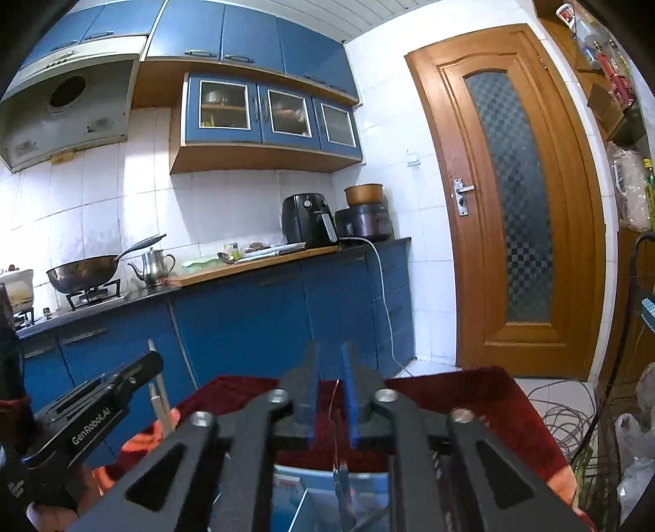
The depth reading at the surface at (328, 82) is 44 inches.
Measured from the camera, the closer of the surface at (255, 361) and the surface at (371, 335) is the surface at (255, 361).
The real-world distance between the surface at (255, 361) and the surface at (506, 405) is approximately 28 inches.
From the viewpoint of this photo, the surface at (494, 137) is 33 inches away.
